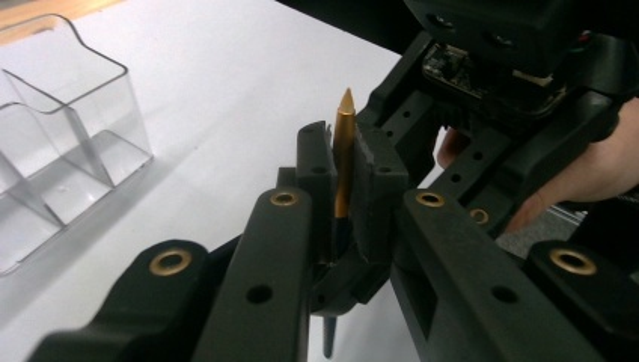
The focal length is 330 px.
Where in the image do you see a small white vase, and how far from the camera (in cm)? can't see any small white vase
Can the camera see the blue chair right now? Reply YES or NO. NO
Need depth of the gold pen from the camera. [cm] 10.9
ok so point (x=71, y=275) and point (x=247, y=85), which one is further away from the camera in this shot point (x=247, y=85)
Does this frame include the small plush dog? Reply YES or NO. NO
